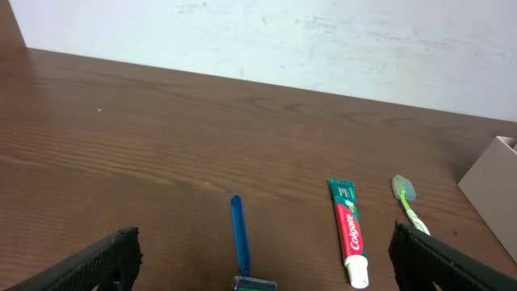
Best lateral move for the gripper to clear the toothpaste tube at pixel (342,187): left.
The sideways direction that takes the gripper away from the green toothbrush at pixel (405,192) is left.
